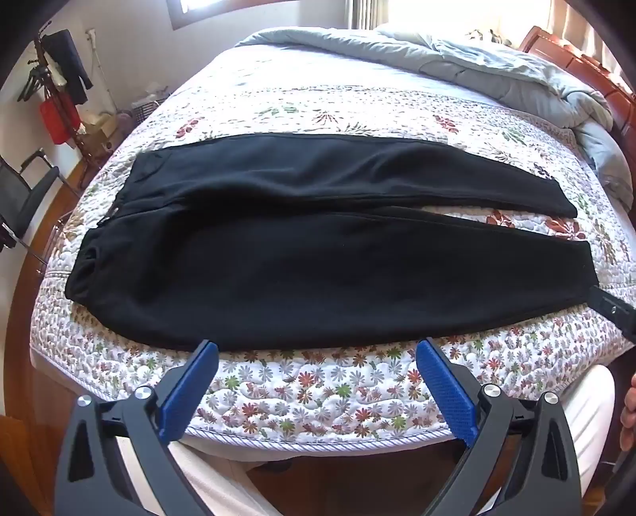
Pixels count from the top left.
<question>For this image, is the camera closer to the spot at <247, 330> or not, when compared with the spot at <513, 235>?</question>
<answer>yes</answer>
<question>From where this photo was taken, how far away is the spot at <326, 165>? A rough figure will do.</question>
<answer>33 cm</answer>
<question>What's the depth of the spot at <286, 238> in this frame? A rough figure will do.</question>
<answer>27 cm</answer>
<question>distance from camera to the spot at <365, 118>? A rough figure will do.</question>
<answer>43 cm</answer>
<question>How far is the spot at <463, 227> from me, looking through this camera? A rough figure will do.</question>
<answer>27 cm</answer>
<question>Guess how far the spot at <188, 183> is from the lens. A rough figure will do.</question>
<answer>29 cm</answer>
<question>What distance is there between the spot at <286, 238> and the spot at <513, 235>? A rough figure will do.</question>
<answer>32 cm</answer>
